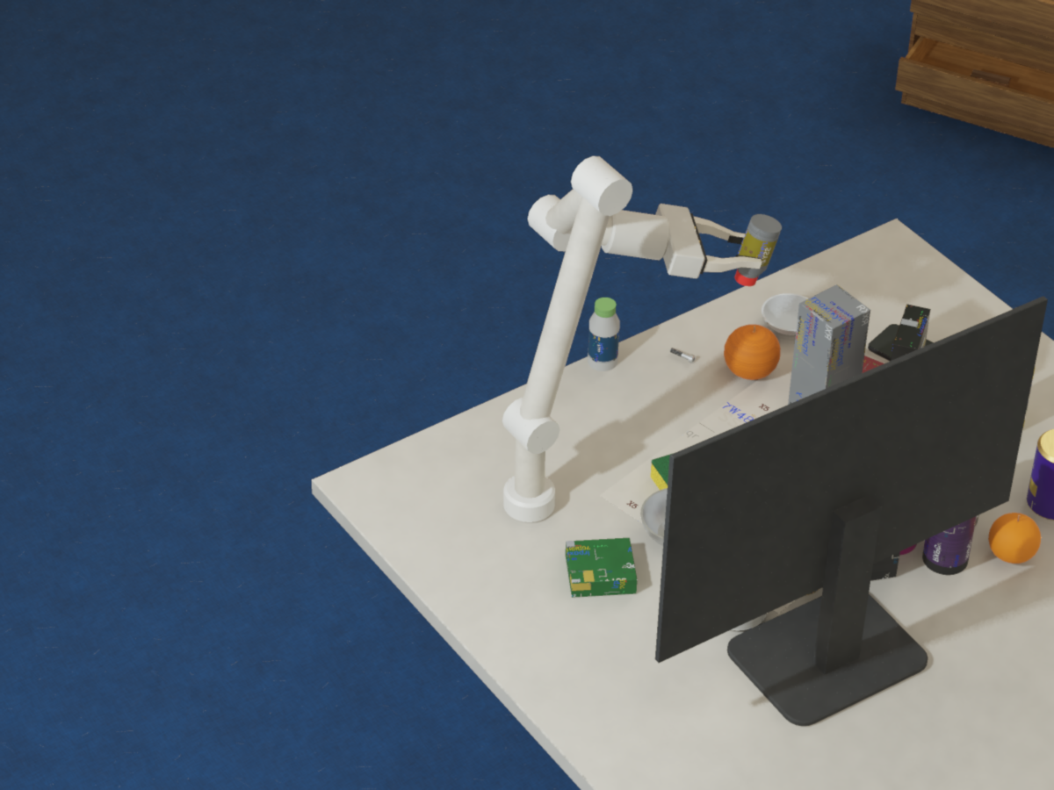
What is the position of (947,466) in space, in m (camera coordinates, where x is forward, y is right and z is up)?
(3.256, 0.522, -0.089)

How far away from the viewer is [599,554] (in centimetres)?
346.5

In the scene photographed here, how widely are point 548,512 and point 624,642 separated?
248 millimetres

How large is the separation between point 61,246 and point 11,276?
0.121 m

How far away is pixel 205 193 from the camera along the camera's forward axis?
5069 millimetres

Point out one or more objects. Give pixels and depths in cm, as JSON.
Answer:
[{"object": "bowl", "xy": [783, 312], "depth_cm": 388.1}]

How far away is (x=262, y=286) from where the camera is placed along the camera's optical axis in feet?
15.944

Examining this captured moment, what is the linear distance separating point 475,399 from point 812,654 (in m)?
1.390

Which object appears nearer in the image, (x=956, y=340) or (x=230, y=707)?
(x=956, y=340)

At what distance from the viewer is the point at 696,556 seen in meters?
3.074

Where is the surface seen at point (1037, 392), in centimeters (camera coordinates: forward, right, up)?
(376.5, 73.4, 0.3)

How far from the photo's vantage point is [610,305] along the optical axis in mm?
3727

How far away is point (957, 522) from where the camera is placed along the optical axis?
3347mm

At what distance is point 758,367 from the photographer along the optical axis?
3729 mm

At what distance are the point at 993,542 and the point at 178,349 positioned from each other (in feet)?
5.846

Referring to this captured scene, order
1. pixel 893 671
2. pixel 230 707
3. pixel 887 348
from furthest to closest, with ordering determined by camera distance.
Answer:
pixel 230 707 > pixel 887 348 > pixel 893 671

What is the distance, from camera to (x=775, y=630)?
3.391m

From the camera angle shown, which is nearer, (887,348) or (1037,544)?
(1037,544)
